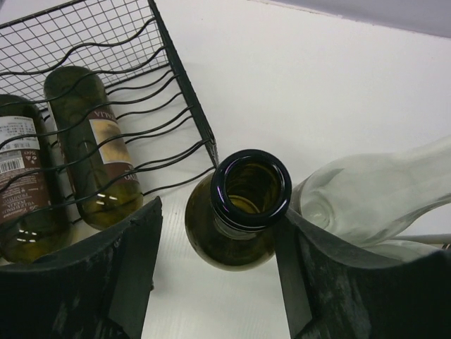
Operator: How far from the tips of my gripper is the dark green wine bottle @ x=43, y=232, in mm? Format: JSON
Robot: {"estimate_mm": 253}
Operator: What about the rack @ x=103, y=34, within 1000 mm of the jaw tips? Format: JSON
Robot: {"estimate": true}
